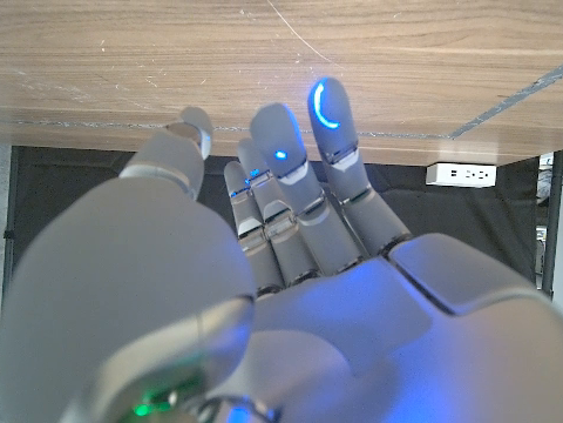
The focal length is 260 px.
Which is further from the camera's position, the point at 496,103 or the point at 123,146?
the point at 123,146

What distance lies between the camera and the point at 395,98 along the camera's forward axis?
0.309 metres

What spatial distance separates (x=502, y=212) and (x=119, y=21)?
82.0cm

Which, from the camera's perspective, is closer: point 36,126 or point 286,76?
point 286,76

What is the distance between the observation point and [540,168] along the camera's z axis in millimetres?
580

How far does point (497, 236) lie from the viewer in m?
0.635

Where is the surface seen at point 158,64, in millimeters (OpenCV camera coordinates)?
(-128, -143, 291)

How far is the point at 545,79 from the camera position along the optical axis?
23.8 cm

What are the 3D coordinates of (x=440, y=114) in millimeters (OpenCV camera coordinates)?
(217, -121, 344)

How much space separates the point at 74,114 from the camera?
0.506 meters

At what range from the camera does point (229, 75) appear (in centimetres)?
30.1

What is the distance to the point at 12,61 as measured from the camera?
32.2 cm

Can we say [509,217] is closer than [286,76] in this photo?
No

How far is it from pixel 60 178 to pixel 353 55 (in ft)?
3.225

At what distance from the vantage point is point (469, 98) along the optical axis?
0.951ft

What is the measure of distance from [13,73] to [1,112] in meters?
0.259

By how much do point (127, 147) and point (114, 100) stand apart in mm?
394

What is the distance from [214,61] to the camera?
0.274 metres

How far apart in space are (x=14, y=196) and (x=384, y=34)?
3.904 feet

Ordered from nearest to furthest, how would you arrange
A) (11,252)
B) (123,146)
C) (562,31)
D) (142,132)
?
1. (562,31)
2. (142,132)
3. (123,146)
4. (11,252)

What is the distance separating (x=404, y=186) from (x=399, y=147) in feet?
0.662

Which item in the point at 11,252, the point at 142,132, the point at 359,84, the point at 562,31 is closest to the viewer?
the point at 562,31

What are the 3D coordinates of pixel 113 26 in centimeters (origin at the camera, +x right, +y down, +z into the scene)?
(-14.1, -14.3, 23.6)
